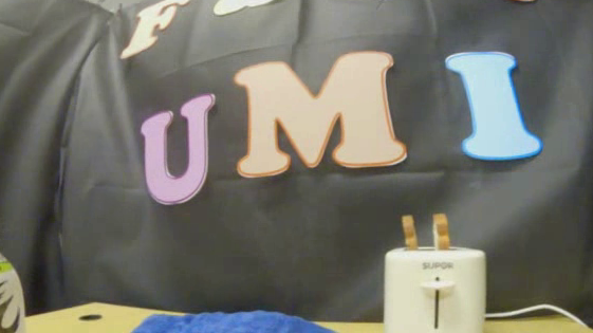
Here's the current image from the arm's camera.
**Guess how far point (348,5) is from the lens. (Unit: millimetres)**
820 millimeters.

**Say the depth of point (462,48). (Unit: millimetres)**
701 millimeters.

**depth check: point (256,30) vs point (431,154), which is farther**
Point (256,30).

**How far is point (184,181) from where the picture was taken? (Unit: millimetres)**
857 millimeters.

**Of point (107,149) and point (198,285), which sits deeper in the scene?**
Point (107,149).

